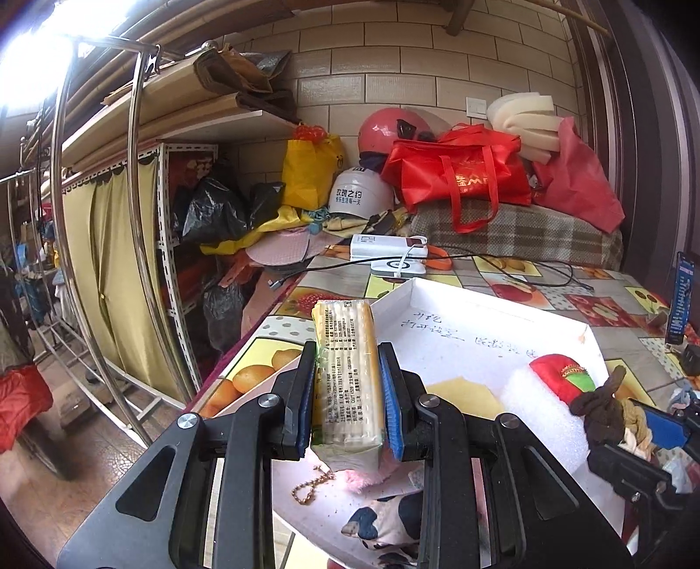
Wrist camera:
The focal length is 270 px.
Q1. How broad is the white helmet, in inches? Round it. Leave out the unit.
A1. 8

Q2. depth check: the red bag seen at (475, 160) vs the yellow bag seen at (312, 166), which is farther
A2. yellow bag

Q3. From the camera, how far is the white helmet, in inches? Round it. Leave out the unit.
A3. 30

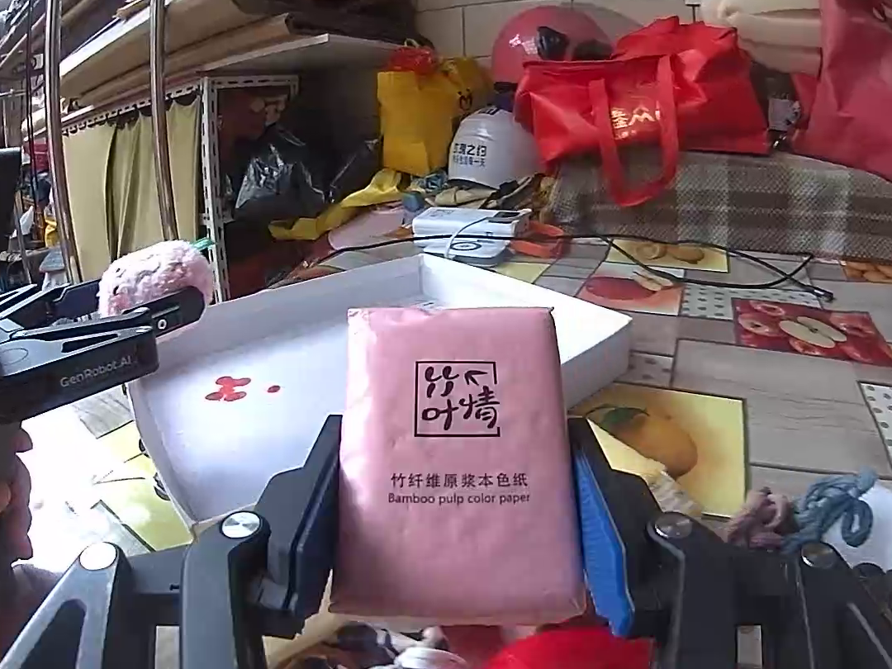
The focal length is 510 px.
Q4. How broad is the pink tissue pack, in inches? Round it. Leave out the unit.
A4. 2

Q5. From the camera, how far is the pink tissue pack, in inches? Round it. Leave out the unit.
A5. 4

